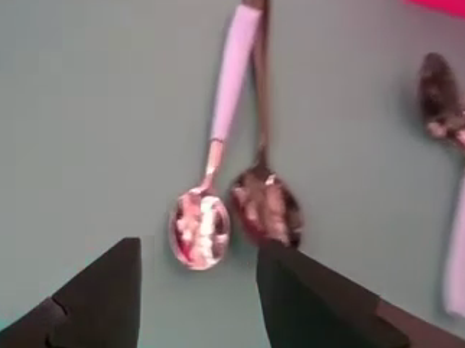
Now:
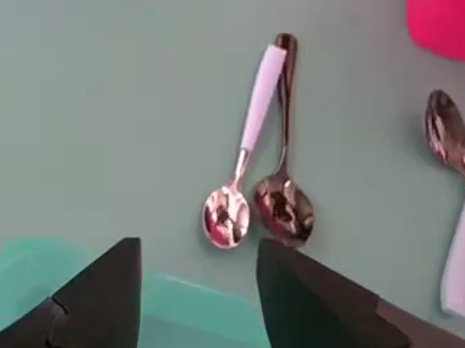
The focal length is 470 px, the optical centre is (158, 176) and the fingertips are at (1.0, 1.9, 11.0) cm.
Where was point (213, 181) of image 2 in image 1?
[181, 183]
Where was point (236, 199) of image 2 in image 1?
[210, 204]
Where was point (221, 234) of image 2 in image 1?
[195, 251]
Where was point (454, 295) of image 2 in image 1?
[458, 294]
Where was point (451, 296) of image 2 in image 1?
[455, 296]
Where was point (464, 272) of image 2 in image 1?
out of view
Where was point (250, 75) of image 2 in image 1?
[217, 46]
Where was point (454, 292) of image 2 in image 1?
[457, 290]
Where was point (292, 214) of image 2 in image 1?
[279, 215]
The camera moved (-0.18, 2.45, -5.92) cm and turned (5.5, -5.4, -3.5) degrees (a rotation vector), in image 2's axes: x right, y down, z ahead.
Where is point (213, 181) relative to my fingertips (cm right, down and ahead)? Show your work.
Match in image 1: (181, 183)
Lens distortion: small
Corrected for the turn = (181, 183) rotated by (-5.5, 5.4, 3.5) degrees = (224, 231)
Parallax in y = 231 − 181 = 50 px
Pixels from centre = 231 − 176 = 55 px
Depth = (focal length × move down − pixels from centre × move ahead) / parallax = (470 × 2.45 − 55 × (-5.92)) / 50 = (1151.5 − (-325.6)) / 50 = 1477.1 / 50 = 29.5 cm
Right of the camera = (x − centre x) × depth / focal length = (213 − 158) × 29.5 / 470 = 3.5 cm
Down from the camera = (y − centre y) × depth / focal length = (181 − 176) × 29.5 / 470 = 0.3 cm
Offset = (right, down, depth) − fingertips = (3.5, 0.3, 29.5) − (1.0, 1.9, 11.0) = (2.5, -1.6, 18.5) cm
Between the fingers? no
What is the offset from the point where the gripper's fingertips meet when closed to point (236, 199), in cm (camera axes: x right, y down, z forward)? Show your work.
Match in image 1: (210, 204)
Lens distortion: small
Corrected for the turn = (210, 204) rotated by (-5.5, 5.4, 3.5) degrees = (253, 255)
Parallax in y = 255 − 199 = 56 px
Pixels from centre = 255 − 176 = 79 px
Depth = (focal length × move down − pixels from centre × move ahead) / parallax = (470 × 2.45 − 79 × (-5.92)) / 56 = (1151.5 − (-467.68)) / 56 = 1619.18 / 56 = 28.9 cm
Right of the camera = (x − centre x) × depth / focal length = (236 − 158) × 28.9 / 470 = 4.8 cm
Down from the camera = (y − centre y) × depth / focal length = (199 − 176) × 28.9 / 470 = 1.4 cm
Offset = (right, down, depth) − fingertips = (4.8, 1.4, 28.9) − (1.0, 1.9, 11.0) = (3.8, -0.5, 17.9) cm
Between the fingers? no
